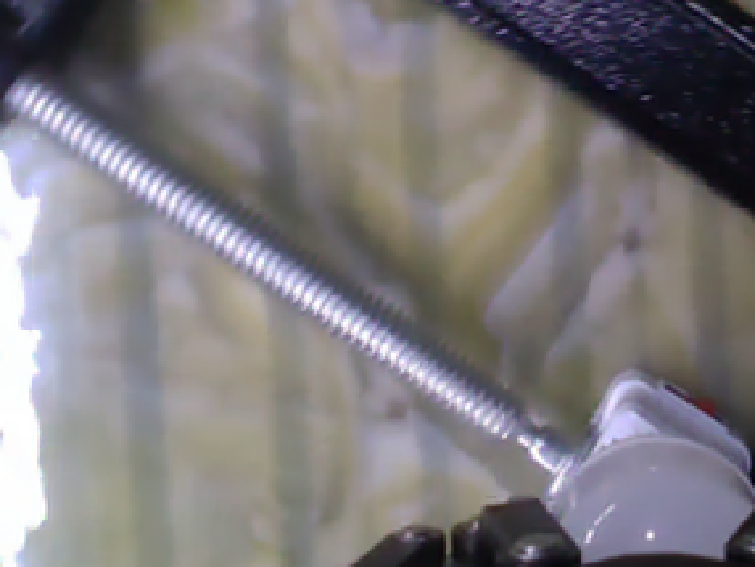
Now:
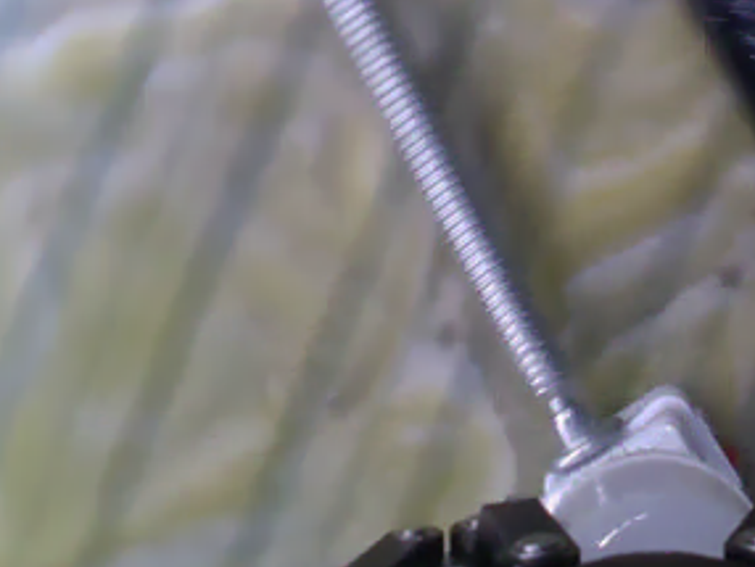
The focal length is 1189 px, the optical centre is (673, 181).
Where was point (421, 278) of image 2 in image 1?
[348, 372]
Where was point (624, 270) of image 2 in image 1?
[528, 281]
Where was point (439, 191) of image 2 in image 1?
[308, 300]
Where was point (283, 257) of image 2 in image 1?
[212, 409]
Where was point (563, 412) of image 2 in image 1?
[534, 444]
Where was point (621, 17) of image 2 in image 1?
[418, 49]
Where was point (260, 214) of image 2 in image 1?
[173, 381]
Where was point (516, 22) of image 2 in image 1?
[323, 99]
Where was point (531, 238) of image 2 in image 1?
[430, 291]
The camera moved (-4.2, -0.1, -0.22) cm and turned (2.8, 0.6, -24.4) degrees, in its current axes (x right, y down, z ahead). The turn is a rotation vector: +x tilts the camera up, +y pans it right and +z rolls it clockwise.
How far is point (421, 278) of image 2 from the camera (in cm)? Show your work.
Match in image 1: (348, 372)
Lens distortion: small
Without the rotation = (348, 372) rotated by (-2.8, -0.6, 24.4) degrees = (270, 275)
Shift in x = 270 - 421 = -151 px
Pixels from centre = 270 - 673 = -403 px
Depth = (focal length * move right - pixels from centre * move ahead) / shift = (1189 * (-4.2) - (-403) * (-0.22)) / (-151) = (-4993.8 - 88.66) / (-151) = -5082.46 / (-151) = 33.7 cm
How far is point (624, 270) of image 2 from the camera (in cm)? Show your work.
Match in image 1: (528, 281)
Lens distortion: small
Without the rotation = (528, 281) rotated by (-2.8, -0.6, 24.4) degrees = (474, 266)
Shift in x = 474 - 624 = -150 px
Pixels from centre = 474 - 673 = -199 px
Depth = (focal length * move right - pixels from centre * move ahead) / shift = (1189 * (-4.2) - (-199) * (-0.22)) / (-150) = (-4993.8 - 43.78) / (-150) = -5037.58 / (-150) = 33.6 cm
